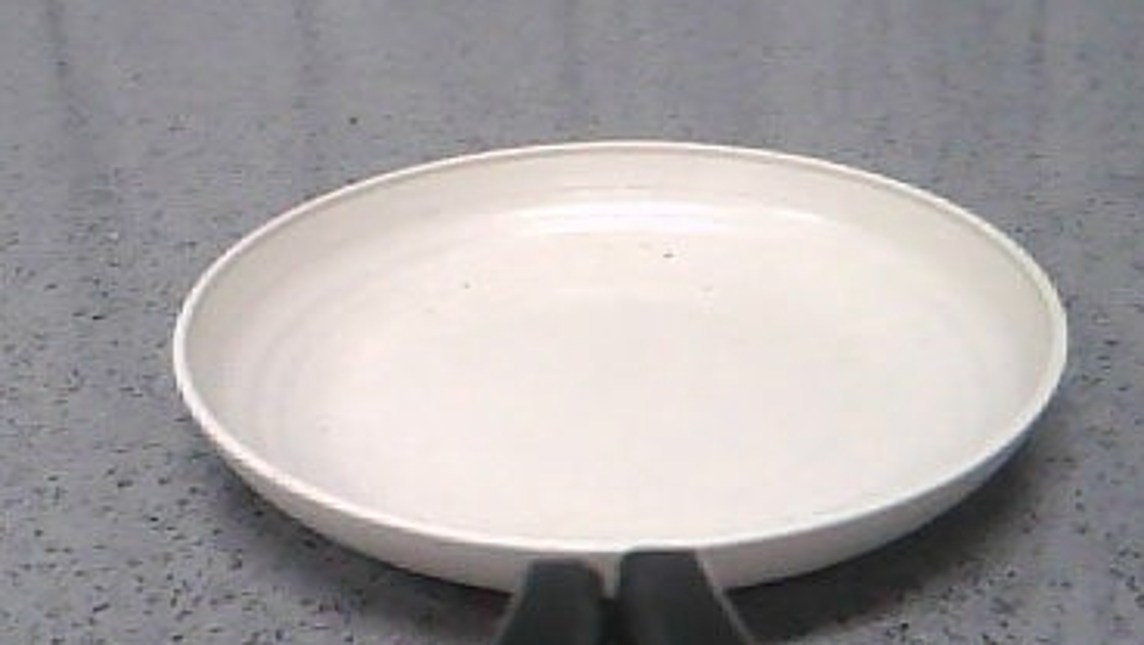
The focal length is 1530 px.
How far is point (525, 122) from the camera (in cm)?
54.0
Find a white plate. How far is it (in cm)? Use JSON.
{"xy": [593, 351], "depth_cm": 36.9}
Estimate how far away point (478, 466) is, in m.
0.324
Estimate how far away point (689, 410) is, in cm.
34.3
